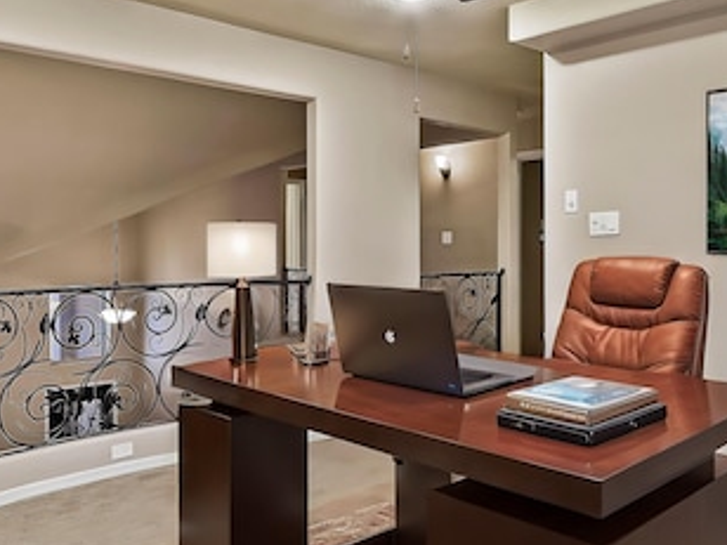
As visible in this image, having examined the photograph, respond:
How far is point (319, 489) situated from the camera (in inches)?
138

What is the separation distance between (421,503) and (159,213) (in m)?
5.45

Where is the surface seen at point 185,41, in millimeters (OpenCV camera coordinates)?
(-932, -1212, 3668)

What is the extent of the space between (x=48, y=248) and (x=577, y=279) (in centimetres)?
537

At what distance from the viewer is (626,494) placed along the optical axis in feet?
4.04

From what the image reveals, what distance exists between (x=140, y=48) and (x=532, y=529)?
9.91ft

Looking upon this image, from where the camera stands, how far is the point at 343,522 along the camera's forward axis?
3.07 meters

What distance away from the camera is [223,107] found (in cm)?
520

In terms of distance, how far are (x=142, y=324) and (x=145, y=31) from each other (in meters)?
4.07

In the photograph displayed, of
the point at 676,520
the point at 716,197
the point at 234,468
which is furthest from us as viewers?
the point at 716,197

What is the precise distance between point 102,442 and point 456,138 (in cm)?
433

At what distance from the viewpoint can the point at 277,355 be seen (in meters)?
2.36

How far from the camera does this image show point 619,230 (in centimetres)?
353

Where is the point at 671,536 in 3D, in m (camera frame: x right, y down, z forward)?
(0.59, 0.50, 1.43)

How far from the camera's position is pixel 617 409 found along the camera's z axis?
145 cm

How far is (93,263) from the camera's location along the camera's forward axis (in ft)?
22.9

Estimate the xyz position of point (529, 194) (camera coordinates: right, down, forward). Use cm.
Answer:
(151, -72, 658)

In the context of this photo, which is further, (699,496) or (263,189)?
(263,189)

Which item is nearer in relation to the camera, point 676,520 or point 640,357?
point 676,520

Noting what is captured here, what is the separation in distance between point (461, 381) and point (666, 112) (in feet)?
7.15

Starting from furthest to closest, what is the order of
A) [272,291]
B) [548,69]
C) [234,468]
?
[272,291]
[548,69]
[234,468]

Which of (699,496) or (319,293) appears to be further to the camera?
(319,293)

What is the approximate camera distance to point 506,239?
245 inches
